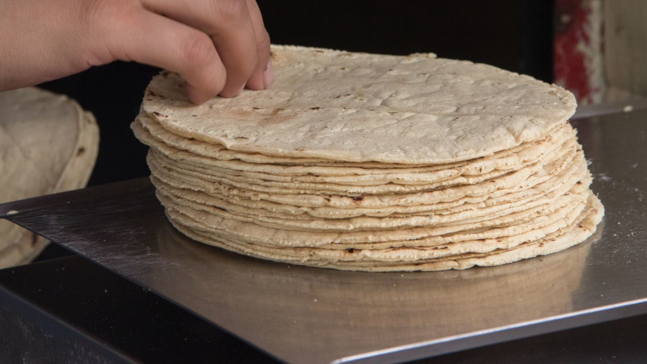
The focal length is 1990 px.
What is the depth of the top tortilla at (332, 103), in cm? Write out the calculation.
Edges: (146, 87), (572, 114)
Real span ≈ 14.0 cm
Apparent span = √((572 − 146)² + (114 − 87)²) = 427 px
Distance = focal length × real span ÷ apparent span = 1990 × 14.0 ÷ 427 = 65.2 cm
